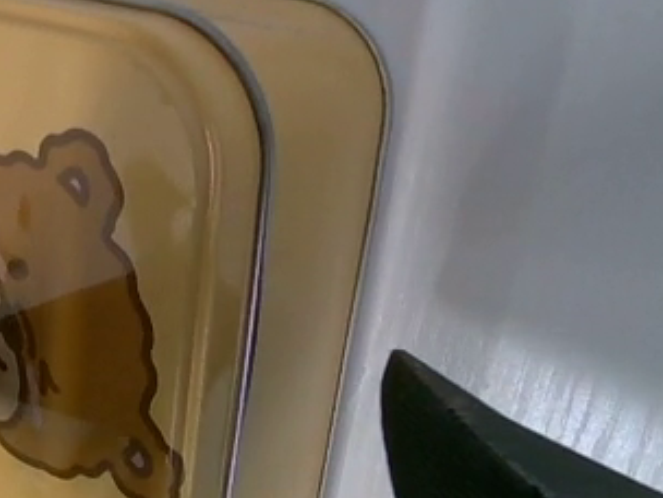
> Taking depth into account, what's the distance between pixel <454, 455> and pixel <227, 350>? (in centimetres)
about 3.6 centimetres
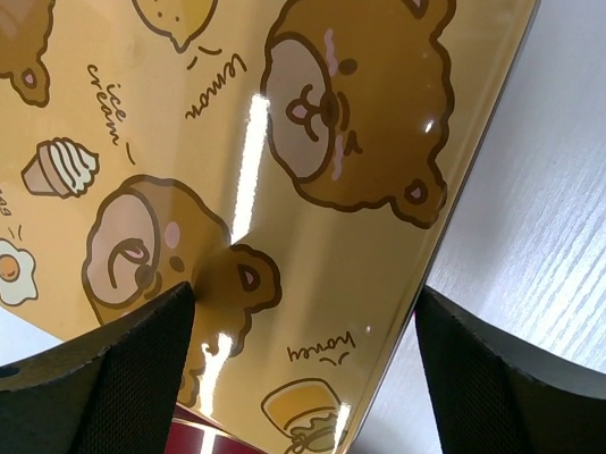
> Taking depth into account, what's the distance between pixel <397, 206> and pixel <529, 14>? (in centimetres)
about 5.0 centimetres
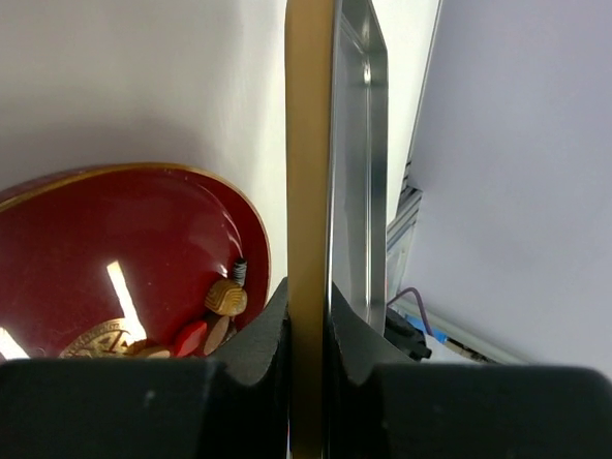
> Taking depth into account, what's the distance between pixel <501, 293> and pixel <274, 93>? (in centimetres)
about 66.7 centimetres
